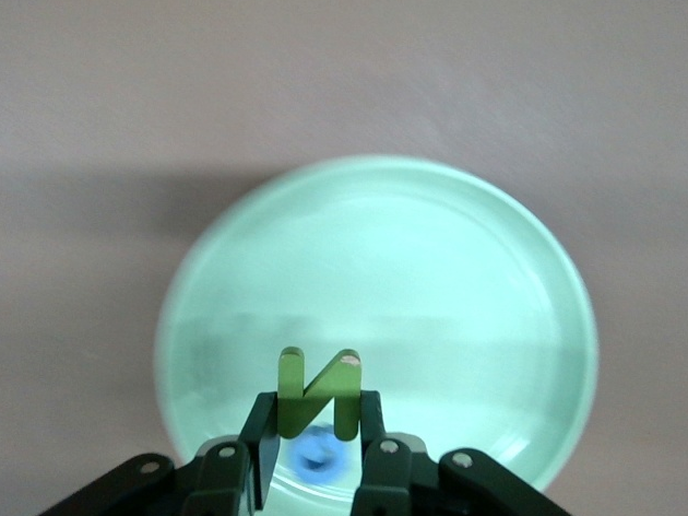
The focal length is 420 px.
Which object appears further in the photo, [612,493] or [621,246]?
[612,493]

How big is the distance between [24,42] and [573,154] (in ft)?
0.820

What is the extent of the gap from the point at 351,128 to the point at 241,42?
0.060m

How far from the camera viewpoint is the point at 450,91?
0.621 ft

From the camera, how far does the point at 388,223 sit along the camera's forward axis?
0.197 meters

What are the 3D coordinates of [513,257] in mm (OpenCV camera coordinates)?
(79, 0, 196)

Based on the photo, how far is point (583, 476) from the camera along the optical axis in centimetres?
22.8

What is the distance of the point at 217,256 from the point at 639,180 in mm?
199

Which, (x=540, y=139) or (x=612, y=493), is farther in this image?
(x=612, y=493)

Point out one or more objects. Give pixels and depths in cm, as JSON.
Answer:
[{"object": "pale mint green round plate", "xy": [376, 217], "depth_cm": 19.6}]

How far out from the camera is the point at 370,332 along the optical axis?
0.680ft

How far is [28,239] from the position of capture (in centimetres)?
19.9

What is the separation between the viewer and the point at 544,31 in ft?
0.607

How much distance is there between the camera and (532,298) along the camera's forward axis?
0.657 ft

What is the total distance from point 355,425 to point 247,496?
5.3 centimetres

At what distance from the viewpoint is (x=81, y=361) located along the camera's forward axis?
8.31 inches

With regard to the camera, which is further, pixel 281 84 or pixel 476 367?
pixel 476 367

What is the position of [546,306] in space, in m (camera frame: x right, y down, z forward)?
(0.095, 0.023, 0.197)
